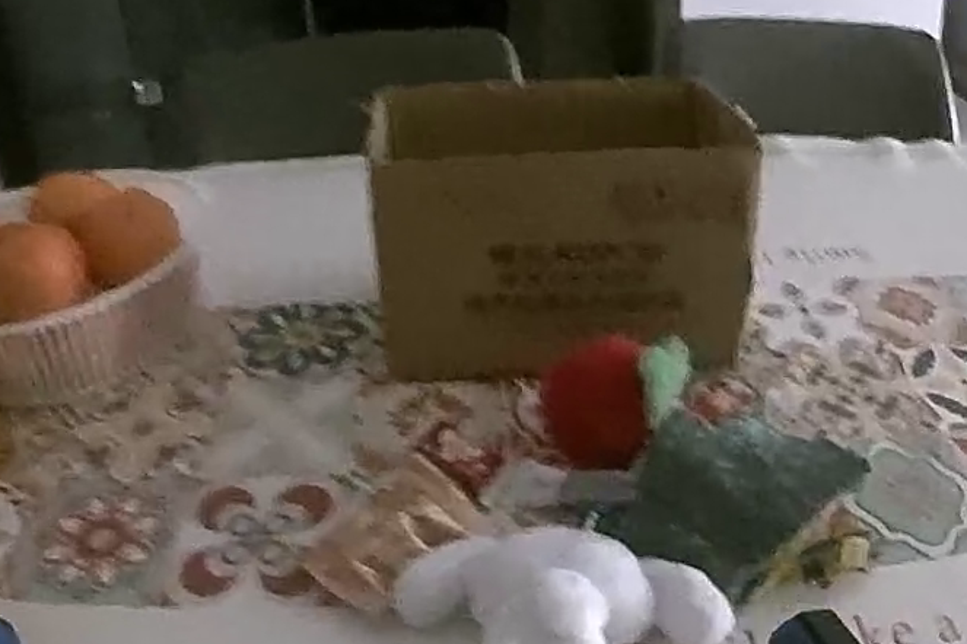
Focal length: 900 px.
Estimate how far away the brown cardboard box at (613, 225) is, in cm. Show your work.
Physical span ≈ 22.6 cm
Opposite edges: (375, 233), (754, 221)
Apparent span = √((754 − 375)² + (233 − 221)²) = 379 px
Distance = focal length × physical span / apparent span = 900 × 22.6 / 379 = 53.7 cm
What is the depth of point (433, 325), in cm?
56.1
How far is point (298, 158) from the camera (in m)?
0.928
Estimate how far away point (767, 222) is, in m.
0.727
